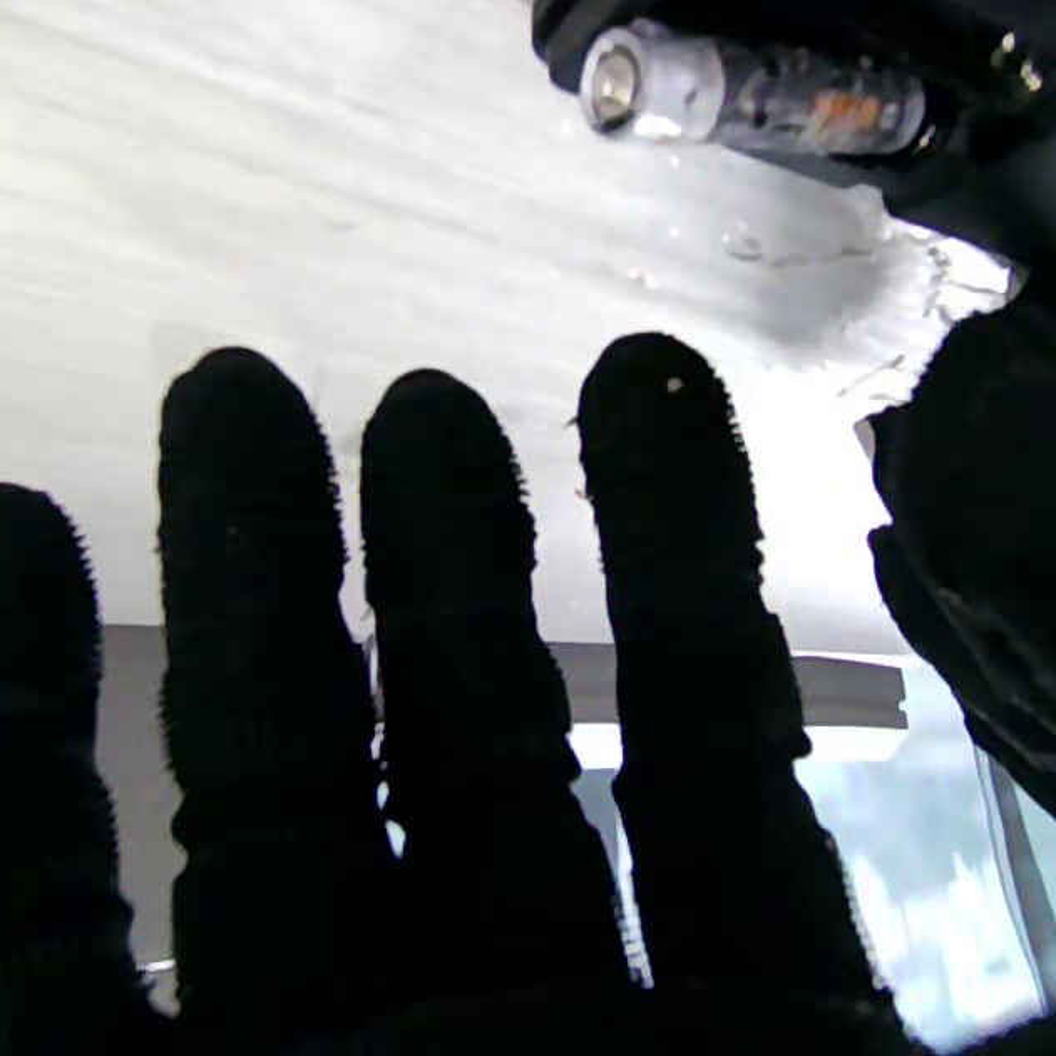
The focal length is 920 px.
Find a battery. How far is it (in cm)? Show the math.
Location: (676, 87)
Endpoints: (747, 149), (759, 47)
Apparent span = sqrt((759 - 747)**2 + (149 - 47)**2) = 103 px
True span ~ 1.0 cm
Depth = focal length * true span / apparent span = 920 * 1.0 / 103 = 8.9 cm
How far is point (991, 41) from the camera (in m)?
0.099
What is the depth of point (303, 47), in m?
0.104
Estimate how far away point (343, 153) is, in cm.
12.2
